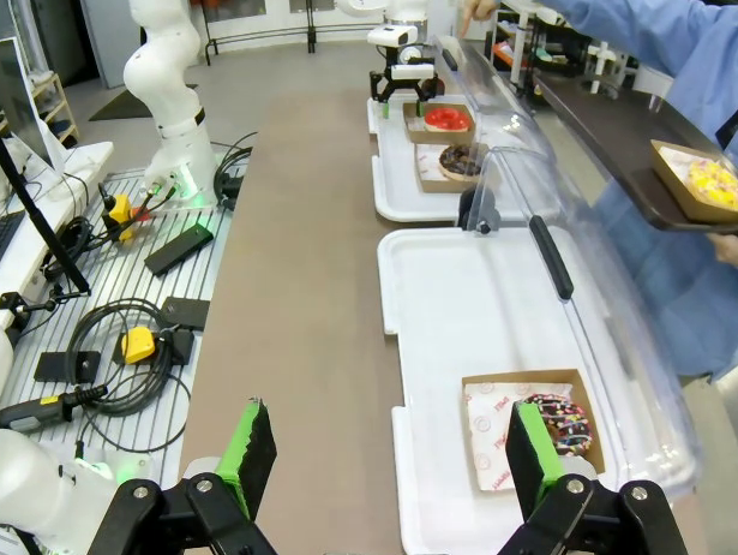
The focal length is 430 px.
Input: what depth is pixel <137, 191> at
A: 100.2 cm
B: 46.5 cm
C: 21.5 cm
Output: A
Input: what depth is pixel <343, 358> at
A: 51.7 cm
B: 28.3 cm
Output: A
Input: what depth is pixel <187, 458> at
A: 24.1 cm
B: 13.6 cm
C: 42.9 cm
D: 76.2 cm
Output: C
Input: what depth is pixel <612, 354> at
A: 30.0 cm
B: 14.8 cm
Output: A
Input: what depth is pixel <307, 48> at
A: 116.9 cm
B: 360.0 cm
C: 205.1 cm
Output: B
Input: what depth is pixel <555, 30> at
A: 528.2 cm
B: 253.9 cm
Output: B
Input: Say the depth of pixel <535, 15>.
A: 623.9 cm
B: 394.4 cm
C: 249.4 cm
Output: C
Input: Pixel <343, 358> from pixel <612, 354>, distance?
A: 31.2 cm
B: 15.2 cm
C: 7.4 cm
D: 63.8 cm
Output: A
